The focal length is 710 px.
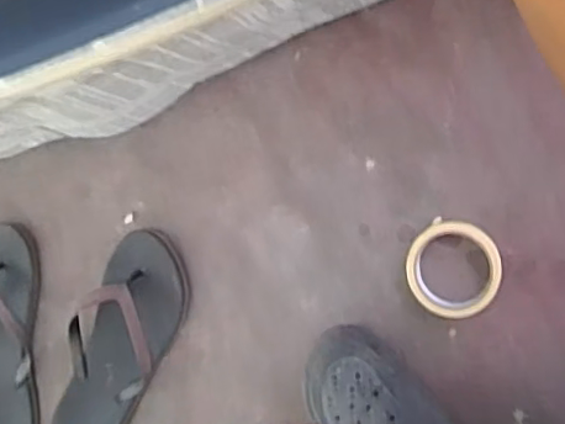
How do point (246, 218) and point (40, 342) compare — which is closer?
point (246, 218)

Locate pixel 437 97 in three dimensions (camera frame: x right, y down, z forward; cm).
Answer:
(16.0, -11.8, 71.1)

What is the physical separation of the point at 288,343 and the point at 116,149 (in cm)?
29.0

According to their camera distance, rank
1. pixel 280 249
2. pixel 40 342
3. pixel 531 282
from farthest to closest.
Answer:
pixel 40 342, pixel 280 249, pixel 531 282

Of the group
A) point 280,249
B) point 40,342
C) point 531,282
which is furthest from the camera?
point 40,342

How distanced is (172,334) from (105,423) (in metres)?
0.125

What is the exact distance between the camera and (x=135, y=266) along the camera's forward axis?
2.708ft

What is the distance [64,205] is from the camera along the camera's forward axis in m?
0.872

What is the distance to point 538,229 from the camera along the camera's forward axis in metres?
0.695

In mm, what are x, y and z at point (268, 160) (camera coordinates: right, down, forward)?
(-13, -56, 780)

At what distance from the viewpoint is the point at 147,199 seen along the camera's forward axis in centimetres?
83.8

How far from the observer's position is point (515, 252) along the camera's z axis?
2.319 feet

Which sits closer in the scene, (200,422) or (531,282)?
(531,282)

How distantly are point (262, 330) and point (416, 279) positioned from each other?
0.616ft

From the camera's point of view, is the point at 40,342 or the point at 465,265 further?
the point at 40,342

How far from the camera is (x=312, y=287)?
778 millimetres

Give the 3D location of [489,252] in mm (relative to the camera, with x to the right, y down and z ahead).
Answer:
(211, 42, 703)

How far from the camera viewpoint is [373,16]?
2.378 ft

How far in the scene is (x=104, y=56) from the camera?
0.615 m

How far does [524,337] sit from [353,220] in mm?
217

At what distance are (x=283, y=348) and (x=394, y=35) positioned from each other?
0.361 metres

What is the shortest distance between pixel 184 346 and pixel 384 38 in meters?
0.409

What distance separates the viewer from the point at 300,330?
0.787 meters
